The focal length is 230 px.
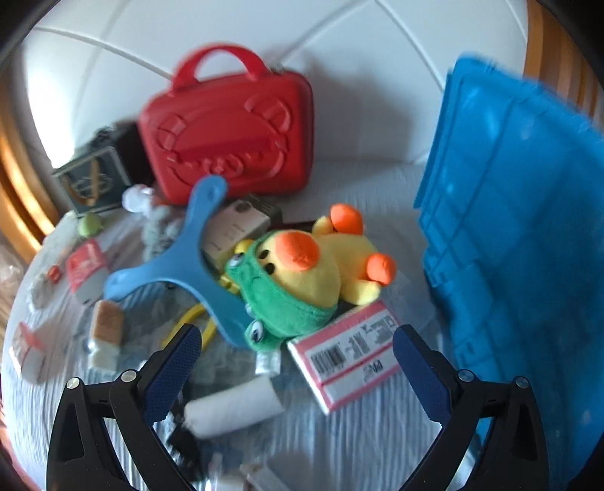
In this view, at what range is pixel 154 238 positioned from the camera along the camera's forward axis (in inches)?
11.57

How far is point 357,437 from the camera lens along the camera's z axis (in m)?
0.19

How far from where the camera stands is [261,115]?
284 millimetres

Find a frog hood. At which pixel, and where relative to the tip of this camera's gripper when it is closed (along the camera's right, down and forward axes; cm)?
(287, 312), offset (-1.1, 1.4, 8.1)

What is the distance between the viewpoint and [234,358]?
9.90 inches

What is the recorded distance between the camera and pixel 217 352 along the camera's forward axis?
255 millimetres

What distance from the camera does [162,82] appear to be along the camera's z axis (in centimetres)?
32.9

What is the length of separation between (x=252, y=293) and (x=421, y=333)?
0.21m

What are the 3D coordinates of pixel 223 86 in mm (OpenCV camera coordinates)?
(-104, -241, 251)

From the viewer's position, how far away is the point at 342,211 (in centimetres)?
27.4

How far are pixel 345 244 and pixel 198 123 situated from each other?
0.899ft

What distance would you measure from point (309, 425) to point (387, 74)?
0.61 m

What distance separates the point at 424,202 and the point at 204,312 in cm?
30.4

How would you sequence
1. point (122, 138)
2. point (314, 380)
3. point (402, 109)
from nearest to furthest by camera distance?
1. point (314, 380)
2. point (122, 138)
3. point (402, 109)

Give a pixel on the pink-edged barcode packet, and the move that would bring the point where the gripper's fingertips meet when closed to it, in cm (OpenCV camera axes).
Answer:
[351, 363], offset (4.9, 6.2, 6.8)

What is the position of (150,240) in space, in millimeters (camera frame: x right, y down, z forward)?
(-217, -26, 293)

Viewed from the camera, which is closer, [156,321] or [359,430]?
[359,430]

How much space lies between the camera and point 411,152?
50.4 centimetres

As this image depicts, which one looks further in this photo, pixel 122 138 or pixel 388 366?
pixel 122 138

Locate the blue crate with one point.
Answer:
[517,227]
